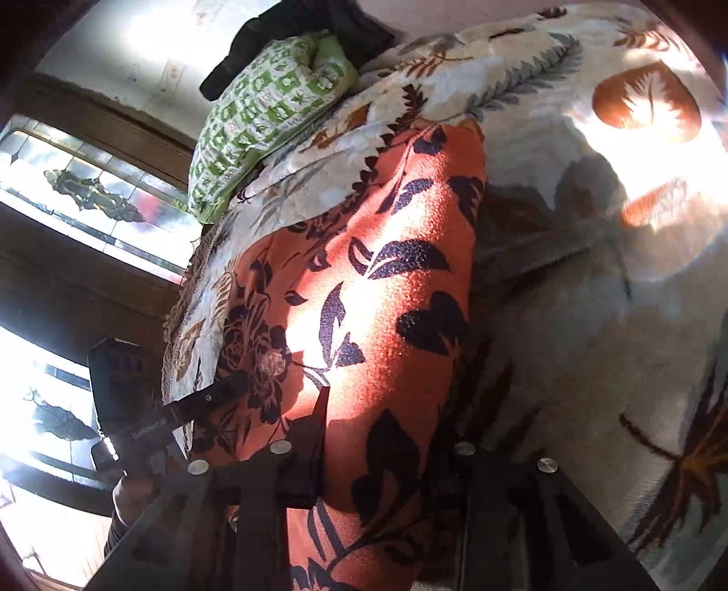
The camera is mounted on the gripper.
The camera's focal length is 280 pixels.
Give me the range from the camera to the cloth at (387, 273). Answer in a sentence.
Measured from the camera, the cloth at (387, 273) is 98mm away.
is the camera less than 800mm away from the green pillow at (264, 118)
Write 1 for yes and 0 for no.
1
quick q: the spot at (323, 198) under 600mm from the cam? Write 1 for yes and 0 for no.
1
how far away is the spot at (305, 426) from the camera in this shot
Answer in a sentence.
The spot at (305, 426) is at a depth of 94mm.
how far is the spot at (418, 404) from the cloth at (387, 273) in real life
Answer in a sentence.
The spot at (418, 404) lies at a distance from the cloth at (387, 273) of about 46mm.
Find the depth of the spot at (145, 237). Answer in a sentence.
Measured from the camera, the spot at (145, 237) is 771mm away.
Tell me which of the spot at (418, 404) and the spot at (316, 272) sits nearer to the lens. Answer in a sentence.
Out of the spot at (418, 404) and the spot at (316, 272), closest to the camera is the spot at (418, 404).
Taking depth into account, what's the distance between the spot at (316, 272) and the green pillow at (264, 118)? Answer in a sentence.
The vector from the spot at (316, 272) to the green pillow at (264, 118) has a length of 410mm.
